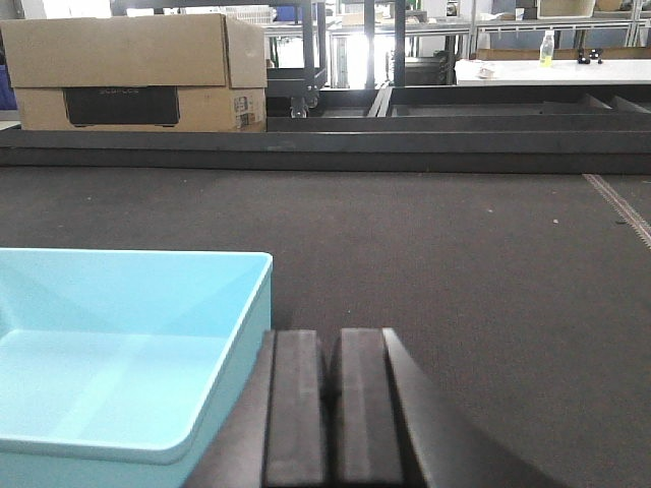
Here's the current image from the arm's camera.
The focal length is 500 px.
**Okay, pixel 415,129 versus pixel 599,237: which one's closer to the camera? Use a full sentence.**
When pixel 415,129 and pixel 599,237 are compared by distance to the camera, the closer is pixel 599,237.

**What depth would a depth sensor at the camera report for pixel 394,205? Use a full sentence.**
Measured from the camera, pixel 394,205 is 826 millimeters away.

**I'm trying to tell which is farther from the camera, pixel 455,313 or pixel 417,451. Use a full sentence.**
Of the two, pixel 455,313 and pixel 417,451, the farther is pixel 455,313.

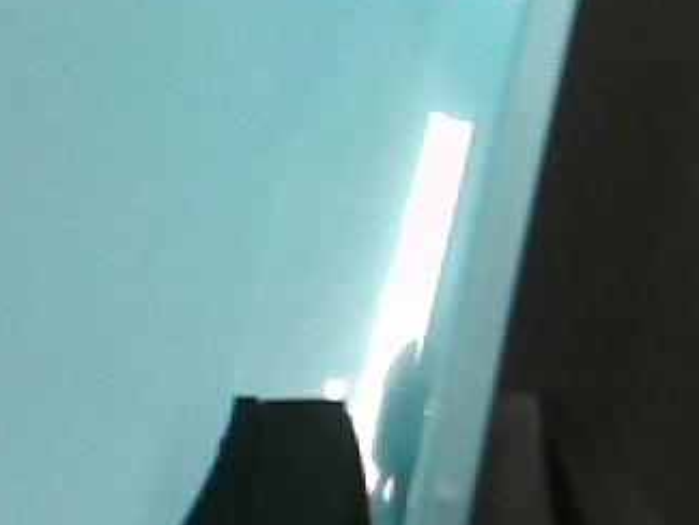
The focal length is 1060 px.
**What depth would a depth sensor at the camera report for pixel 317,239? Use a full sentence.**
Measured from the camera, pixel 317,239 is 204 millimeters away.

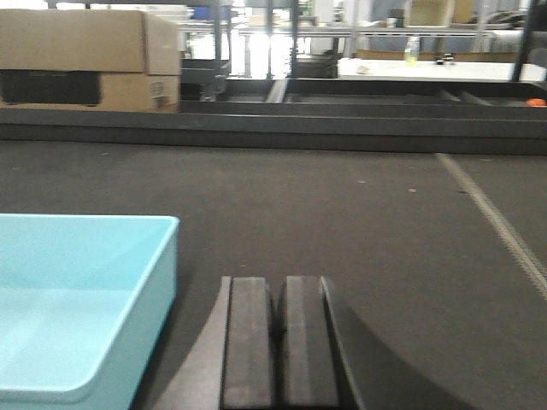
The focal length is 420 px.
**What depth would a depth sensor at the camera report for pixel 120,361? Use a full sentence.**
Measured from the camera, pixel 120,361 is 333 millimeters away.

